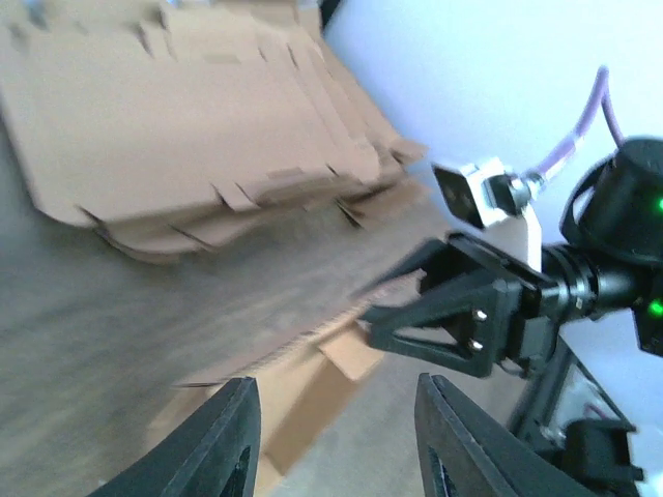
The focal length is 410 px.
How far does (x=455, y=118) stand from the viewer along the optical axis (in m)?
0.704

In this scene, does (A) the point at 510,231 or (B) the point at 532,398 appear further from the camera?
(B) the point at 532,398

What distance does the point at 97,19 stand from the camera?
18.64 inches

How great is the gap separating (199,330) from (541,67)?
60.0cm

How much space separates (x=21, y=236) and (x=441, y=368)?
0.488 m

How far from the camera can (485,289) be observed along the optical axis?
226mm

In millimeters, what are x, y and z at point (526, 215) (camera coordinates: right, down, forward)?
(112, -21, 237)

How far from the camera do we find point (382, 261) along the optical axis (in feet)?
1.915

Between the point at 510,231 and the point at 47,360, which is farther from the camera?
the point at 47,360

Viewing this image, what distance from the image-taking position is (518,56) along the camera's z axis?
0.613 meters

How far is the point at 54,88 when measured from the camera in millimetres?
409

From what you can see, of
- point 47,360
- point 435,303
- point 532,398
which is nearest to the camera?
point 435,303

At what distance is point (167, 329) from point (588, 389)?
69.2 centimetres

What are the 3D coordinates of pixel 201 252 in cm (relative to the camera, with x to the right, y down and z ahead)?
(-14.5, 0.0, 43.7)

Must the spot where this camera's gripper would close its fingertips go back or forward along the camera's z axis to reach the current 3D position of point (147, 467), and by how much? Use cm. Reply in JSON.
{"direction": "back", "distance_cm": 3.8}

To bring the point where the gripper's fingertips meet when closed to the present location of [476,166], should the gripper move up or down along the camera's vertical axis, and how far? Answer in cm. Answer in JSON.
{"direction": "up", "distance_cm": 8.4}

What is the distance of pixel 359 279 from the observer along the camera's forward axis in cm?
54.2

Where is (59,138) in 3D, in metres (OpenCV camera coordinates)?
(-0.266, -0.110, 0.387)

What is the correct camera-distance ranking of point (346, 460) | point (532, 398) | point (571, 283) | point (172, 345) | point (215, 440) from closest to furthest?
point (215, 440), point (571, 283), point (172, 345), point (346, 460), point (532, 398)

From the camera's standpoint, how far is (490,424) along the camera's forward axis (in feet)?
0.222

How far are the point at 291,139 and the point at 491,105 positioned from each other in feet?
1.149

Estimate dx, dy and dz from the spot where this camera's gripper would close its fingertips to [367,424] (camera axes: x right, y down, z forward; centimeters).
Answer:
(3.4, 15.2, 34.5)

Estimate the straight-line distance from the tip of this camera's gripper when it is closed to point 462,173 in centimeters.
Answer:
17.0

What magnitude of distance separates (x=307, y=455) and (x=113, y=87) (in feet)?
1.441

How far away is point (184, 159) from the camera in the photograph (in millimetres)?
445

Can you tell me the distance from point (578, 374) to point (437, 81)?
1.859 ft

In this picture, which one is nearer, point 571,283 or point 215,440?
point 215,440
